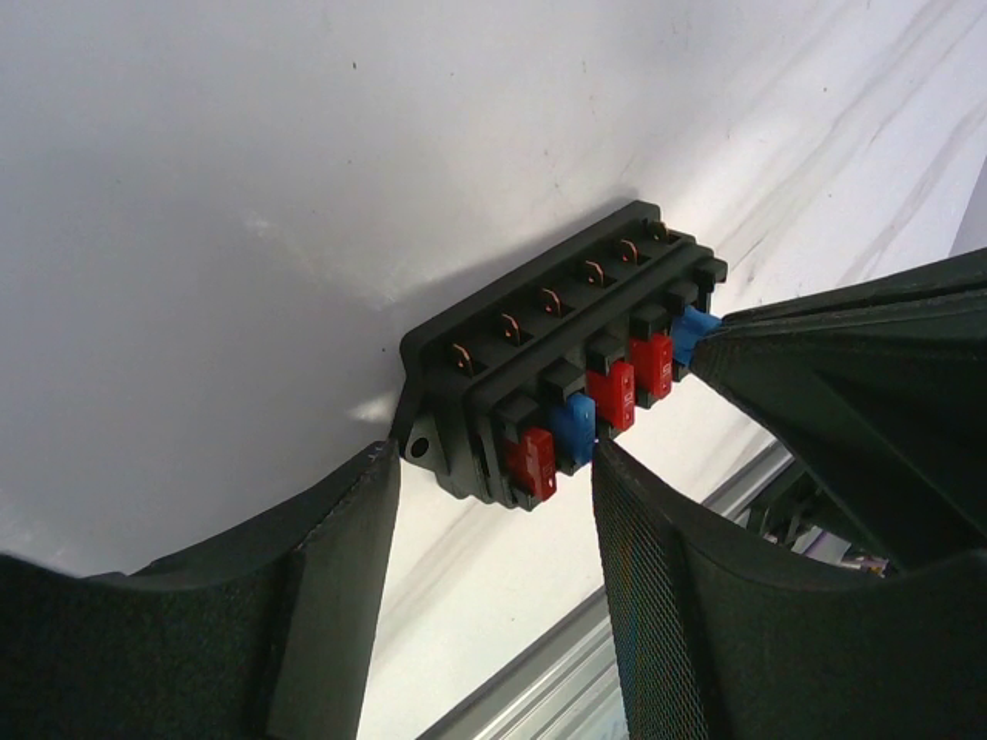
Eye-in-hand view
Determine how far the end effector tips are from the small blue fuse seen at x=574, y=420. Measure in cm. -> 2.8 centimeters
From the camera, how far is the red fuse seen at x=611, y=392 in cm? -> 14.9 centimeters
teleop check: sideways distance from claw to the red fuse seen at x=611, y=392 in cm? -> right by 3.6 centimeters
